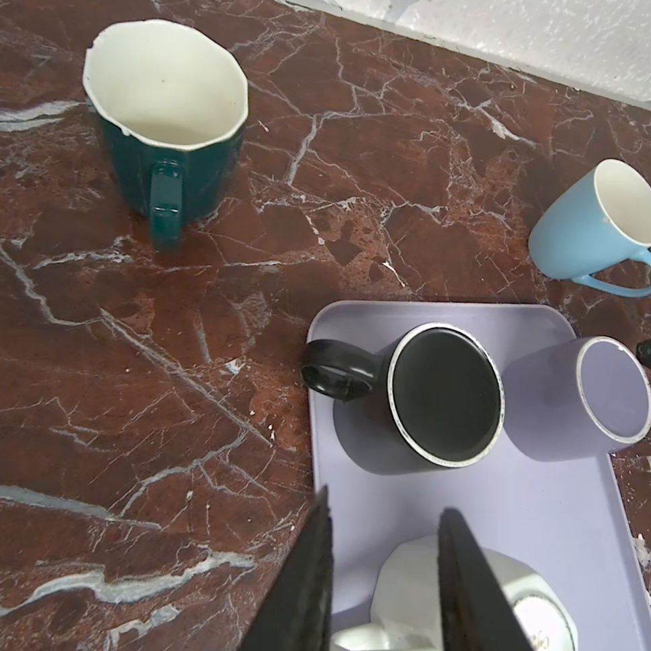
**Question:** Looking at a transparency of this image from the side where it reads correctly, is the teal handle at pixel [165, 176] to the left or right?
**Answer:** left

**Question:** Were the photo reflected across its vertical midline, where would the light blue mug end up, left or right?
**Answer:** left

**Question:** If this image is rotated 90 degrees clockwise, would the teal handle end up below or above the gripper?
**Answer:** above

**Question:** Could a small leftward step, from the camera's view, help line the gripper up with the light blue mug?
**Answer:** no

